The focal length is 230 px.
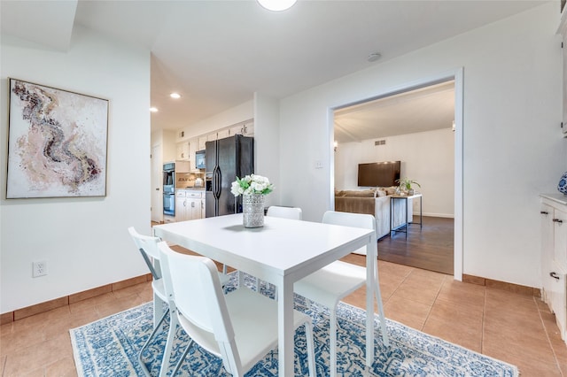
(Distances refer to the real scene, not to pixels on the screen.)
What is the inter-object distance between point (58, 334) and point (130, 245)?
0.85 meters

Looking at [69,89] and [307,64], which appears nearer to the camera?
[69,89]

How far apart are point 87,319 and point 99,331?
261 millimetres

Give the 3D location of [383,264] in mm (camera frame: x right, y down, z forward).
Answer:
(1232, 936, 2824)

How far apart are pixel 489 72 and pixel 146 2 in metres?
3.04

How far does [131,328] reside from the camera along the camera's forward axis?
1.61 m

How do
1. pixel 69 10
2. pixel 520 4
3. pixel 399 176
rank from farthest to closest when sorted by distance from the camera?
pixel 399 176 → pixel 520 4 → pixel 69 10

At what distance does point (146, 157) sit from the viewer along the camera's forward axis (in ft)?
7.93

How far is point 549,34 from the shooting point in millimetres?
1876

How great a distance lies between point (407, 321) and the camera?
1.67 metres

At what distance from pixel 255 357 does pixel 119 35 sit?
2.87 metres

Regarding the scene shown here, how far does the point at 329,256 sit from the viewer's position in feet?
3.37

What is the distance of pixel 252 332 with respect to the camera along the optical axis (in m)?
0.90

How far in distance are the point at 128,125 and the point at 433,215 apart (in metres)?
7.52

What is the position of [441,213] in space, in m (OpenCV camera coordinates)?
(4.52, 0.72, 6.53)

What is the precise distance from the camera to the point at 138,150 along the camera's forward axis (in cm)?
236

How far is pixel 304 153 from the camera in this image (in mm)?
3625

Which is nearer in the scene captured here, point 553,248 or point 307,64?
point 553,248

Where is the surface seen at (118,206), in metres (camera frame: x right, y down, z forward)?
(-1.62, 0.18, 2.23)

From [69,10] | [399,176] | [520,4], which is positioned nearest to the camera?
[69,10]

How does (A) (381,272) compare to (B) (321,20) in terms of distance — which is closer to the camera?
(B) (321,20)

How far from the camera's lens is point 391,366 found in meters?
1.26

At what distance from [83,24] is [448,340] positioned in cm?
376
